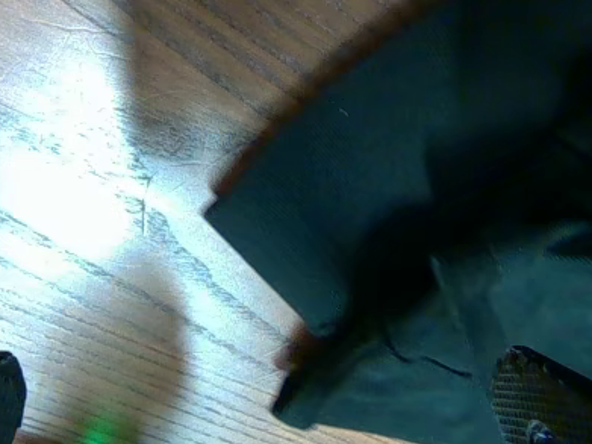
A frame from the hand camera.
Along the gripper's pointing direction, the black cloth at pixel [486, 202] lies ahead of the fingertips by 4 inches.
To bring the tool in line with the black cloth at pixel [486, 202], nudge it right.
